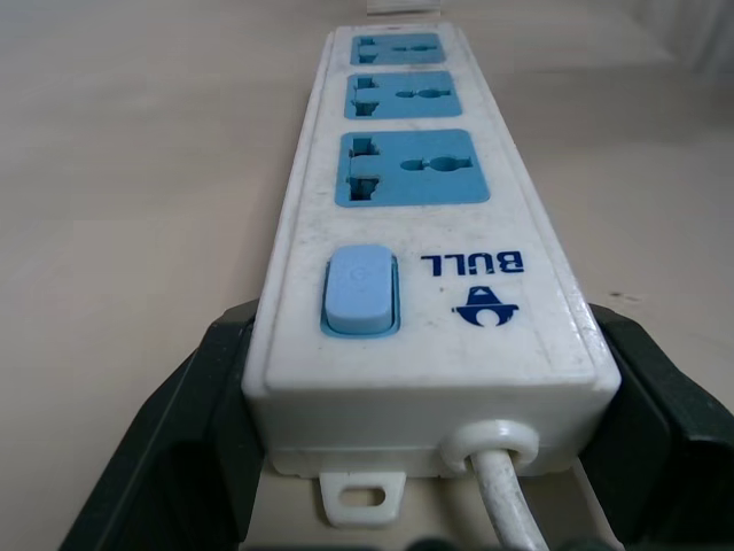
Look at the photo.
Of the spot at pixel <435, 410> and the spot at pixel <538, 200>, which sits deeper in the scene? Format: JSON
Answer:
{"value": "spot at pixel <538, 200>"}
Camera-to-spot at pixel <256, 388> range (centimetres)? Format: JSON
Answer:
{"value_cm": 6.7}
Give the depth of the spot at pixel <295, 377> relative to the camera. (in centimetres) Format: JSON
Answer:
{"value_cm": 6.6}
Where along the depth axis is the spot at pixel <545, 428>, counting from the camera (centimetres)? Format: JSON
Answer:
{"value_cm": 7.2}
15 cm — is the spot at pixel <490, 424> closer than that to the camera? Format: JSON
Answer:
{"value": true}
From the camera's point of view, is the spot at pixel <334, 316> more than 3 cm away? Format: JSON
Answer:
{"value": true}
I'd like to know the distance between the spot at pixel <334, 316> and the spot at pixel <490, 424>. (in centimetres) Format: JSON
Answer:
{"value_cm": 3.0}
